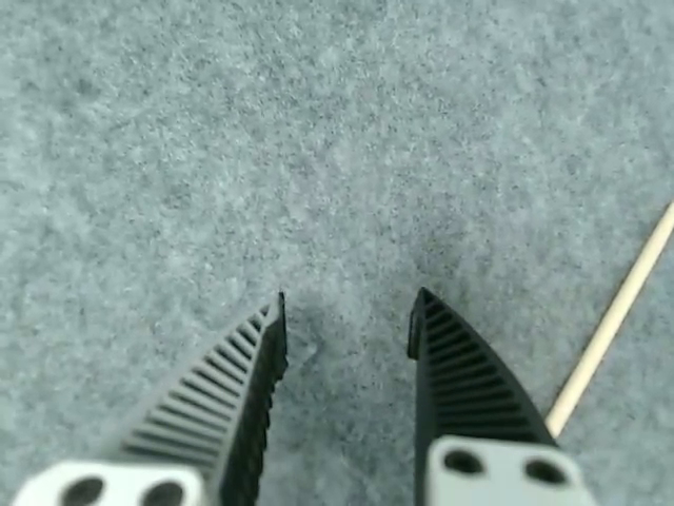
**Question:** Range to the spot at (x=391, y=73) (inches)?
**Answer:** That's 6.4 inches.

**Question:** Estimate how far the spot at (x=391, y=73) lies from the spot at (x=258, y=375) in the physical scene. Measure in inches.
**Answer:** I get 4.4 inches.

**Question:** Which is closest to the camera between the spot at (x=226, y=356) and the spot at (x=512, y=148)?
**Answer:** I'd say the spot at (x=226, y=356).

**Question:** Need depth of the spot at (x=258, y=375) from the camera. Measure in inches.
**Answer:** The spot at (x=258, y=375) sits about 4.0 inches away.

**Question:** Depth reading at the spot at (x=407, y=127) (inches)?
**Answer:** It's 6.4 inches away.

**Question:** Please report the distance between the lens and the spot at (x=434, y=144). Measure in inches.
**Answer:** Looks like 6.5 inches.

